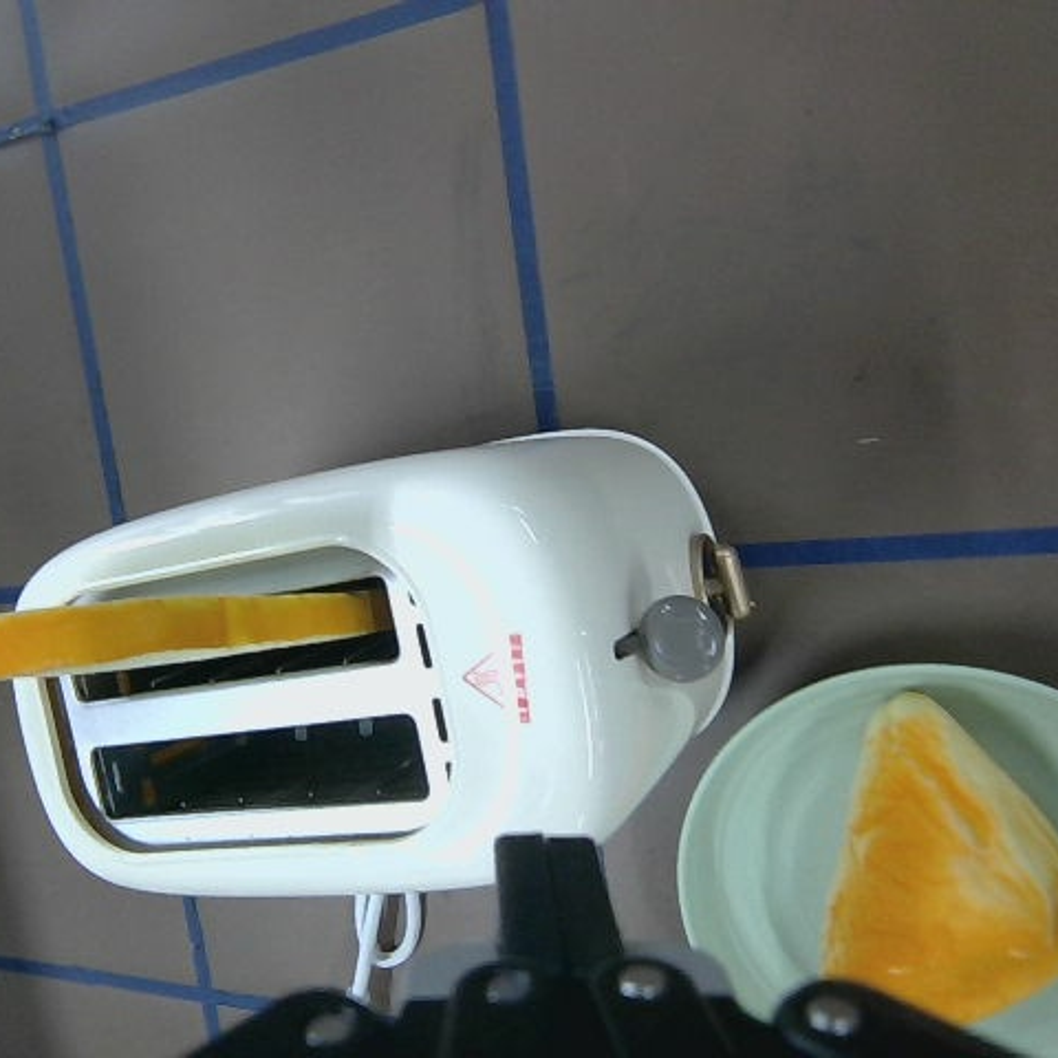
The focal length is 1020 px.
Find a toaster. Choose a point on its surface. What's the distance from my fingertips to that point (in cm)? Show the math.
Where the fingertips would meet: pixel (547, 905), depth ~ 16.0 cm
Toaster: pixel (560, 589), depth ~ 27.4 cm
Forward = object depth - fingertip depth = 27.4 - 16.0 = 11.4 cm
Right of the fingertips ~ 1.1 cm
Down from the fingertips ~ -4.2 cm
Distance = sqrt(forward**2 + right**2 + down**2) = sqrt(11.4**2 + 1.1**2 + (-4.2)**2) = 12.2 cm
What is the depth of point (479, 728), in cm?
28.6
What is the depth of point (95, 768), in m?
0.36
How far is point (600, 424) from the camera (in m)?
0.43
